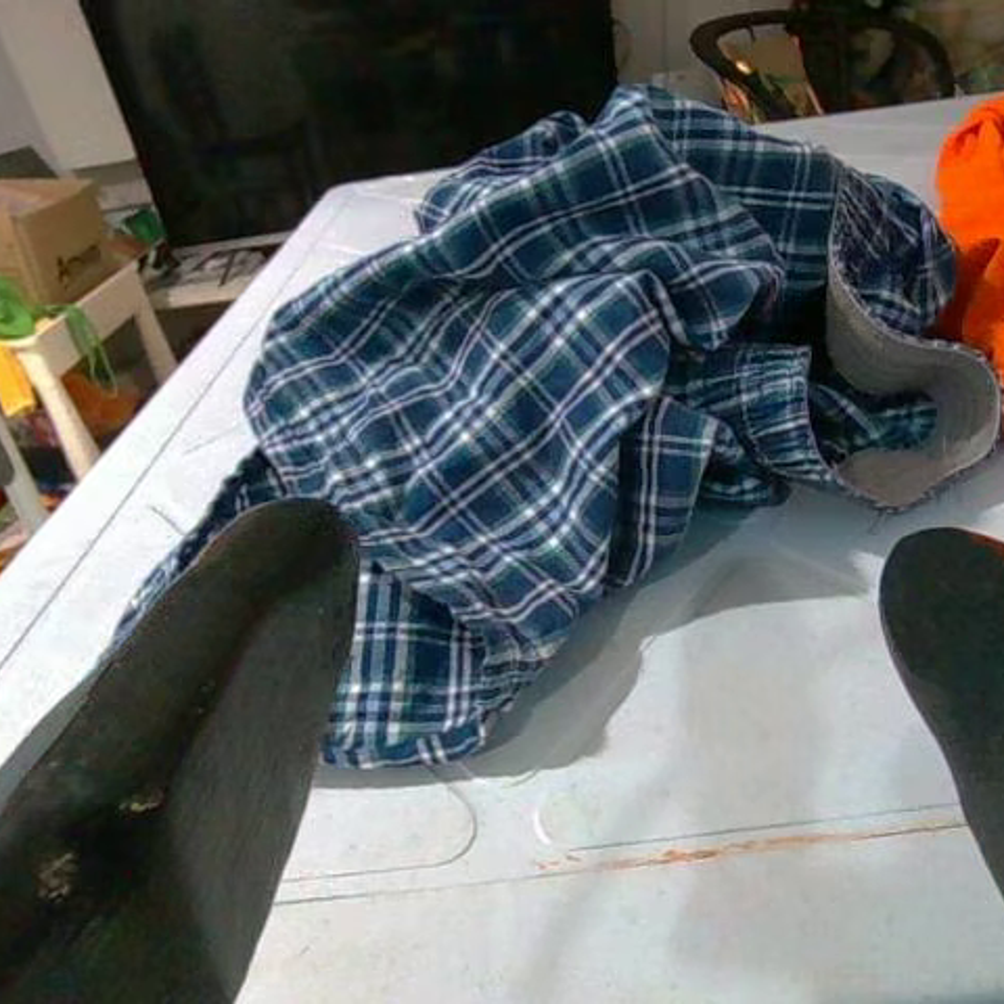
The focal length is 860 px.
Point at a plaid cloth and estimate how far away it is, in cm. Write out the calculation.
Pixel: (517, 392)
Edge pixels: (406, 242), (633, 581)
Span in the image = sqrt((633 - 406)^2 + (581 - 242)^2) = 408 px
True span ≈ 11.6 cm
Depth = focal length * true span / span in the image = 860 * 11.6 / 408 = 24.5 cm
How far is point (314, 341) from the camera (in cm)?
28.1
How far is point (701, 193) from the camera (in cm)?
24.2
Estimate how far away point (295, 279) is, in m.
0.568
